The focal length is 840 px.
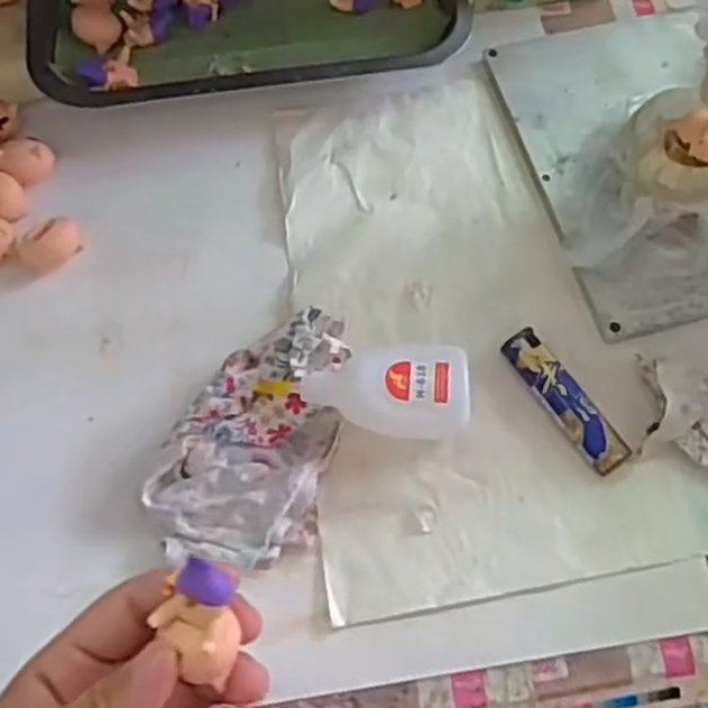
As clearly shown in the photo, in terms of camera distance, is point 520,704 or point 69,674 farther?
point 520,704

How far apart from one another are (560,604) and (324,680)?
0.358ft

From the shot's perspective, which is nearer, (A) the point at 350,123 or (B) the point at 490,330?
(B) the point at 490,330

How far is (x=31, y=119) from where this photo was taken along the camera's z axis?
0.487 meters

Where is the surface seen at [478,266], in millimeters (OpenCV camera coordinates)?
(69, -49, 457)

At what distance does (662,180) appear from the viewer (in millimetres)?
425

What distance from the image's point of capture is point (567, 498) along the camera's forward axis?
411 mm

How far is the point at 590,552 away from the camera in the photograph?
0.401 m

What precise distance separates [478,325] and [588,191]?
0.328ft

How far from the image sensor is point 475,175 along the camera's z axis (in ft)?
1.563

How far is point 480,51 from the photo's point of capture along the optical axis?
506 mm

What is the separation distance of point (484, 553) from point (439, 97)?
0.266 m

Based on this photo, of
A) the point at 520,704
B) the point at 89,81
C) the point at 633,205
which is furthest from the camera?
the point at 89,81

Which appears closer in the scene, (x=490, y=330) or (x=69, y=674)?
(x=69, y=674)

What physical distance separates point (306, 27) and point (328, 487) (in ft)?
0.921

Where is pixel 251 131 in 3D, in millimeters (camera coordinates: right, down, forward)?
(-61, -134, 491)

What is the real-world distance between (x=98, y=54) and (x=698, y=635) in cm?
44.3

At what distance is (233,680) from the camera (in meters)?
0.317

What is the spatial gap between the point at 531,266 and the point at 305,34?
0.205 metres

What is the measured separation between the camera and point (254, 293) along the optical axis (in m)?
0.455

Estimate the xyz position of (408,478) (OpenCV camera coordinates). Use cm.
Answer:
(2.8, 5.8, 42.0)

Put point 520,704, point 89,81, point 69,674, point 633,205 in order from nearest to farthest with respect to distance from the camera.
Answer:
point 69,674
point 520,704
point 633,205
point 89,81

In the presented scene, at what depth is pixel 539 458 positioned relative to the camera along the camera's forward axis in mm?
419
